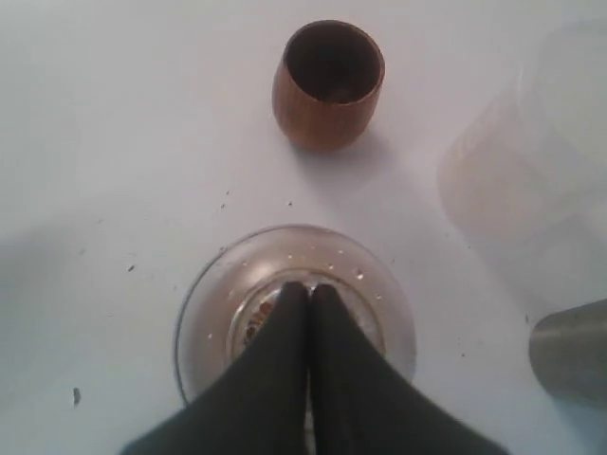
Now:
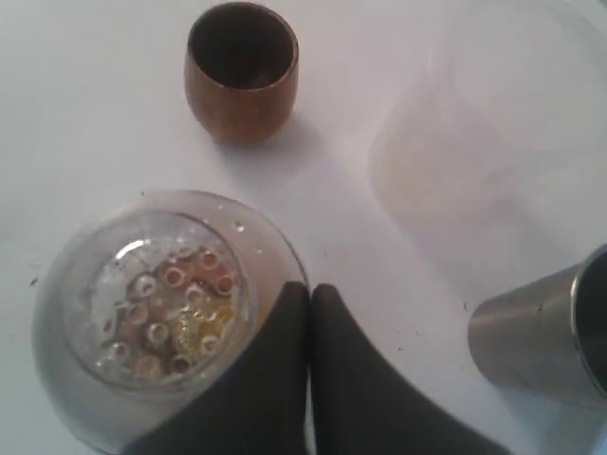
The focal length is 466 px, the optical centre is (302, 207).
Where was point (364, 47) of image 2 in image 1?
[436, 63]
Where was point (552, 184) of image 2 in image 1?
out of view
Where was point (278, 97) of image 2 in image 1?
[363, 111]
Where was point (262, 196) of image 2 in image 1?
[335, 202]
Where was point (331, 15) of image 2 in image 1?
[405, 31]
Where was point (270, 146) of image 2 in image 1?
[344, 155]
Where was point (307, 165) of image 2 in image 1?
[378, 174]
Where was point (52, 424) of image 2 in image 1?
[144, 399]
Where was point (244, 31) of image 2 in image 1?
[332, 48]
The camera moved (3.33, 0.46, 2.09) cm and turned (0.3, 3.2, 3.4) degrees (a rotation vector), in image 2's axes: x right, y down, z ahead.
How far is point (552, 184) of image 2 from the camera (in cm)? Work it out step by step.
Match in image 1: out of view, so can't triangulate
Depth ~ 36.5 cm
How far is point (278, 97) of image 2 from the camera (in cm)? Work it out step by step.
Match in image 1: (363, 111)
Lens distortion: small
Without the rotation = (363, 111) rotated by (-0.3, -3.2, -3.4) degrees = (331, 111)
Disparity in x = 331 - 278 = 53 px
Pixels from centre = 331 - 302 = 29 px
Depth = (focal length * move right - pixels from centre * move ahead) / disparity = (466 * 3.33 - 29 * 2.09) / 53 = (1551.78 - 60.61) / 53 = 1491.17 / 53 = 28.1 cm
